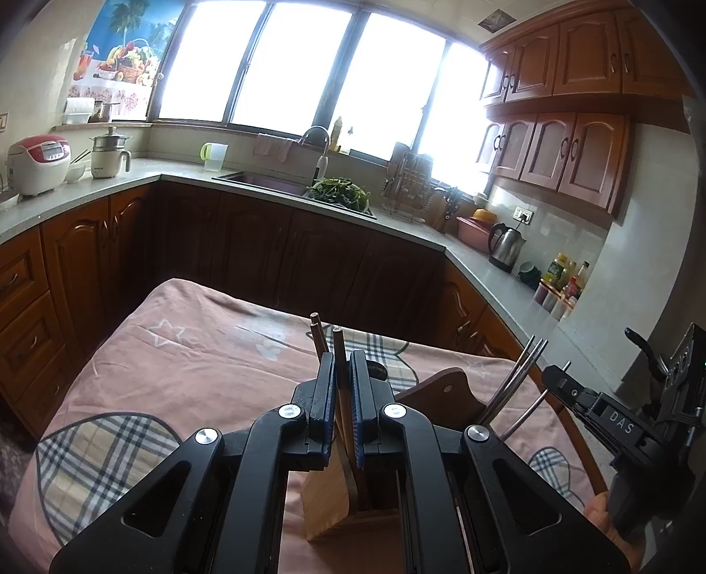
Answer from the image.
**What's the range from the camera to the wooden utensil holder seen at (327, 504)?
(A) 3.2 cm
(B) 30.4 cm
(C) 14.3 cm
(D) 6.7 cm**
C

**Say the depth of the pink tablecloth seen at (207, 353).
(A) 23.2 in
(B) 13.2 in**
B

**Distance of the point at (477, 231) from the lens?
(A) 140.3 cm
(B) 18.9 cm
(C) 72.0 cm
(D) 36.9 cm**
A

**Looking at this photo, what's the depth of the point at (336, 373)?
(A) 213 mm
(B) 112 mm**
B

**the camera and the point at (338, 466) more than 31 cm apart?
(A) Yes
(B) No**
B

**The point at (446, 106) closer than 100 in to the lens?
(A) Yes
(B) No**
A

